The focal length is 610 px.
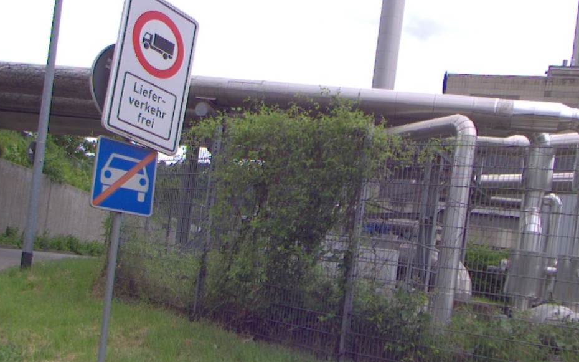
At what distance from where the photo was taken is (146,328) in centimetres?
756

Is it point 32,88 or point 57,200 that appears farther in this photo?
point 57,200

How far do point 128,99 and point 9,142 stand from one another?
30.7 m

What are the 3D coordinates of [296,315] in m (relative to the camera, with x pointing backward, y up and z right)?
(-7.24, -1.55, 0.08)

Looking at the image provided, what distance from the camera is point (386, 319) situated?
6.35m

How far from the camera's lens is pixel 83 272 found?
41.0ft

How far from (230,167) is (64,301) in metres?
4.19

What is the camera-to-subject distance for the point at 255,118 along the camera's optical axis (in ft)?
25.0

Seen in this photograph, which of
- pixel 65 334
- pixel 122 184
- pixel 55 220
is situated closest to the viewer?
pixel 122 184

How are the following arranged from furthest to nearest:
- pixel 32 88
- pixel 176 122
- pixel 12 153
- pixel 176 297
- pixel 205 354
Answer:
1. pixel 12 153
2. pixel 32 88
3. pixel 176 297
4. pixel 205 354
5. pixel 176 122

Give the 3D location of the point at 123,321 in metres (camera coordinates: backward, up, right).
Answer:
(-8.04, -1.78, -2.19)

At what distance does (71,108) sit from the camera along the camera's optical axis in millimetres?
21556

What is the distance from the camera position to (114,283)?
10.1 metres

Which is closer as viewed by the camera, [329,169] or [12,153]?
[329,169]

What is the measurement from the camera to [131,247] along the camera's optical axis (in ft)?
34.5

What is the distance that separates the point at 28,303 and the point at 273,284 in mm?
4729

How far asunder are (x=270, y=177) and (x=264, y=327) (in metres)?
1.82

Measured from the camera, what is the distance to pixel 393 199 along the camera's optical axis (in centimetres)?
652

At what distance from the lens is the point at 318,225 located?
6.92m

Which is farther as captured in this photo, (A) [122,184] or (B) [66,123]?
(B) [66,123]

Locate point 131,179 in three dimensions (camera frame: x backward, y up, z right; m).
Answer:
(-5.65, 0.00, -1.42)

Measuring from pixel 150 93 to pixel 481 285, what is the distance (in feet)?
63.8

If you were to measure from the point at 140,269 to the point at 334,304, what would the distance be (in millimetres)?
4102
